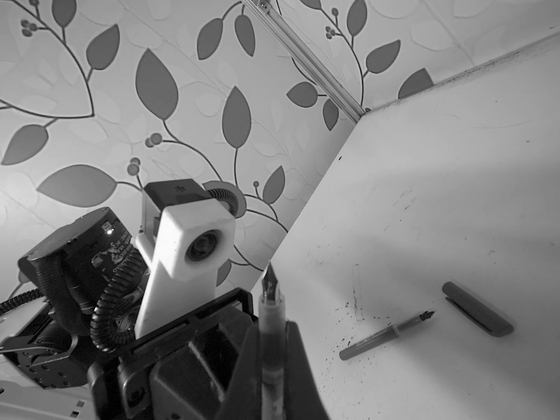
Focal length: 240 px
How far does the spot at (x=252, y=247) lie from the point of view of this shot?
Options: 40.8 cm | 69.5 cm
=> 69.5 cm
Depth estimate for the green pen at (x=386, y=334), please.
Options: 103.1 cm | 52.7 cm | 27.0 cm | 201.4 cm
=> 27.0 cm
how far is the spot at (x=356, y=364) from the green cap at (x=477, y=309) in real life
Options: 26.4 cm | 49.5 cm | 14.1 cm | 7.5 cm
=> 14.1 cm
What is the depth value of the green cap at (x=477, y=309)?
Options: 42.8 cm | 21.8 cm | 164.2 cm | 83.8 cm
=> 21.8 cm
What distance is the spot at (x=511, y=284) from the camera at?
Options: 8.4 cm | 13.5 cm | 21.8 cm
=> 21.8 cm
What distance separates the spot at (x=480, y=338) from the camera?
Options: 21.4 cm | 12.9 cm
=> 21.4 cm
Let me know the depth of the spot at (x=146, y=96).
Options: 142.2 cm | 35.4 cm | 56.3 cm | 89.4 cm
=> 56.3 cm
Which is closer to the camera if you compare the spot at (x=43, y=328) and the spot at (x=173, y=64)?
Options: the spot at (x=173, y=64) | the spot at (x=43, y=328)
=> the spot at (x=43, y=328)
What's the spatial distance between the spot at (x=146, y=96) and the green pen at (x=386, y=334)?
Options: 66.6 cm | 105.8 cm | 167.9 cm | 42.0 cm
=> 66.6 cm
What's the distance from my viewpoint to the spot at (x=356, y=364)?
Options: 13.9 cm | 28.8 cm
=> 28.8 cm
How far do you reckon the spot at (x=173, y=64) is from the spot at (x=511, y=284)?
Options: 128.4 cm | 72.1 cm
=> 72.1 cm
